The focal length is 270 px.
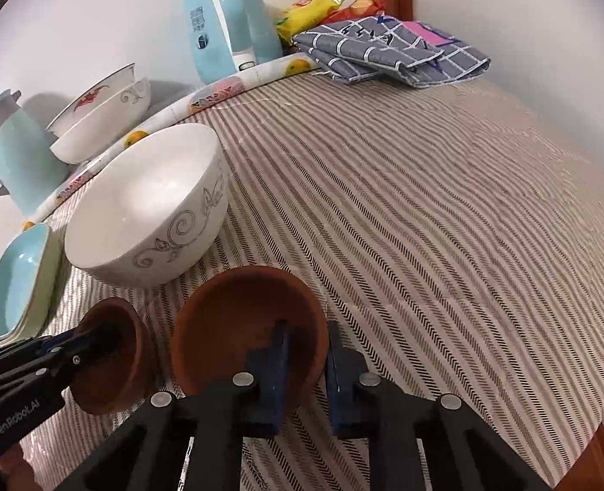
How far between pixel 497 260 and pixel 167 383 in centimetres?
20.9

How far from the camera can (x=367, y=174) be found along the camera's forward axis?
188mm

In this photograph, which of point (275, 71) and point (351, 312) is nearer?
point (351, 312)

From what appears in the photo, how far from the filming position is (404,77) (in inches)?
9.54

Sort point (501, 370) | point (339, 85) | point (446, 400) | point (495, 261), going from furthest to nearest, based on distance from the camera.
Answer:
1. point (339, 85)
2. point (495, 261)
3. point (501, 370)
4. point (446, 400)

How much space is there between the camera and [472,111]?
9.06 inches

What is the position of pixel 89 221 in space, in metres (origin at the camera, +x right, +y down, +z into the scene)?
(-0.150, -0.019, 0.143)

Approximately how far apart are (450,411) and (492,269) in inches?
4.30

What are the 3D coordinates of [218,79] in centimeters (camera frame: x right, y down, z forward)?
(-12.9, -26.0, 34.1)

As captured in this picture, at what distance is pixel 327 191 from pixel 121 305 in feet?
0.500

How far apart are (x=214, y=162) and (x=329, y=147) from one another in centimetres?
11.6

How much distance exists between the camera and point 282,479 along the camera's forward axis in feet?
0.287

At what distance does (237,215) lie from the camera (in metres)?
0.183

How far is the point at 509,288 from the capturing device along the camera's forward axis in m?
0.120

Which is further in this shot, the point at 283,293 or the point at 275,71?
the point at 275,71

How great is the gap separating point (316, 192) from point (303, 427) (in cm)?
14.6

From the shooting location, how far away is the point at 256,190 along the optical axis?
0.639 ft

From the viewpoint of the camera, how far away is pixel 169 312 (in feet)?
0.485

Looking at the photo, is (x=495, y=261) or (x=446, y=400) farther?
(x=495, y=261)

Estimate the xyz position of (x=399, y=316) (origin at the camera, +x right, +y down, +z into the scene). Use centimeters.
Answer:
(5.0, 3.6, 12.5)

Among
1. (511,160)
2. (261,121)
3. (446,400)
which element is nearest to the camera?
(446,400)

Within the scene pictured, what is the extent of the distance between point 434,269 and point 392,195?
6.1 centimetres

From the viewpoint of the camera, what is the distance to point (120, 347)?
0.413 feet
